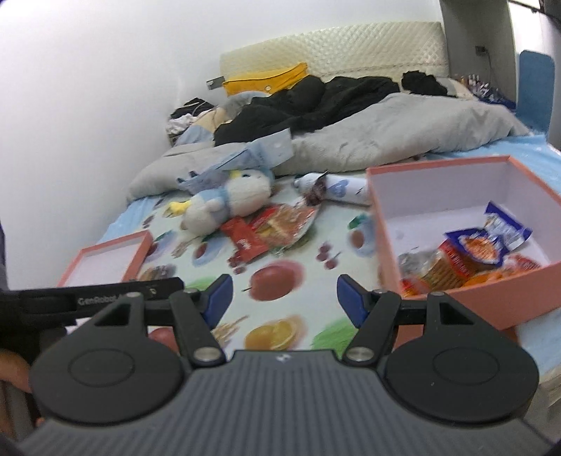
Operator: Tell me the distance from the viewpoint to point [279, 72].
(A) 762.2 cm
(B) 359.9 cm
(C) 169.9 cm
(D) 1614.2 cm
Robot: (C) 169.9 cm
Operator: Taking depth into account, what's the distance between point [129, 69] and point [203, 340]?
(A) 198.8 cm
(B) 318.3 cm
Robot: (A) 198.8 cm
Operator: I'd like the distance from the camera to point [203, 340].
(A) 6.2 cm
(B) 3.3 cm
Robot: (A) 6.2 cm
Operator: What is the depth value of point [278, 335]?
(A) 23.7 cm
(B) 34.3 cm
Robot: (B) 34.3 cm
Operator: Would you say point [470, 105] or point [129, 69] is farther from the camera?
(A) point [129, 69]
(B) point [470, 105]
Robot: (A) point [129, 69]
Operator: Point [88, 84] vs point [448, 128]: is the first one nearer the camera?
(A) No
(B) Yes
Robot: (A) No
